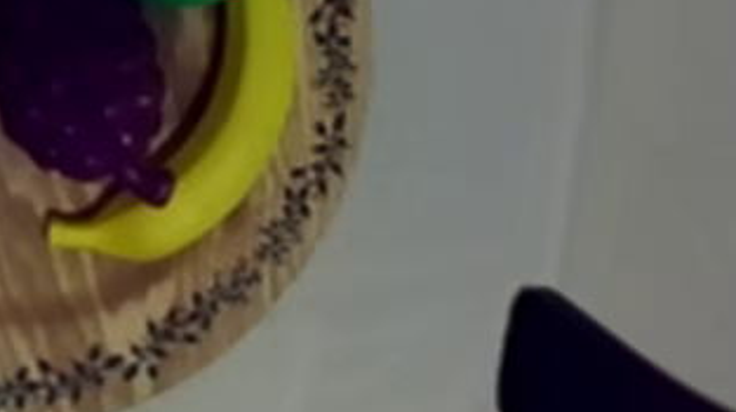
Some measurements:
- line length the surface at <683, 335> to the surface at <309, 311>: 22.7 centimetres
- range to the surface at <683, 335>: 51.1 centimetres
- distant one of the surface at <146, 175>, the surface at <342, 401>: the surface at <342, 401>
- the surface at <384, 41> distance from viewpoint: 42.0 centimetres
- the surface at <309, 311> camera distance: 43.5 centimetres
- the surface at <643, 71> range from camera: 50.9 centimetres
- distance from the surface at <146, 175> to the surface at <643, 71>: 31.1 centimetres
